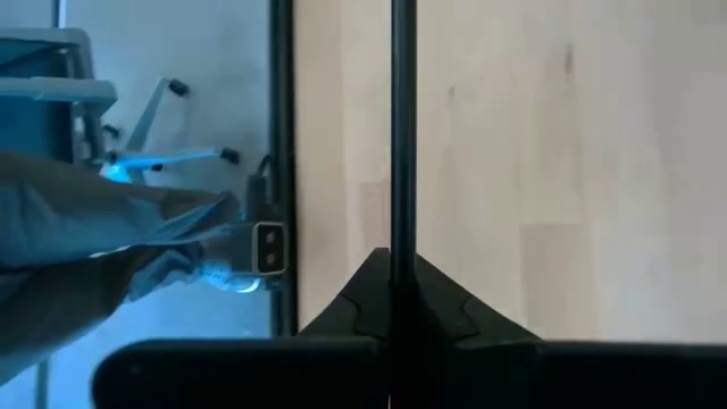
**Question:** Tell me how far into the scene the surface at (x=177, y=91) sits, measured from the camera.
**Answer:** around 142.9cm

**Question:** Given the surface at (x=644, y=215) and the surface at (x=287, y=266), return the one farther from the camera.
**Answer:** the surface at (x=287, y=266)

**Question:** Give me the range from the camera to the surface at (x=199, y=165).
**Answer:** around 136.5cm

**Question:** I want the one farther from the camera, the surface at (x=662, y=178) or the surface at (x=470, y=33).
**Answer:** the surface at (x=470, y=33)

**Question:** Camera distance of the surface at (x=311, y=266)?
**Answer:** around 33.3cm

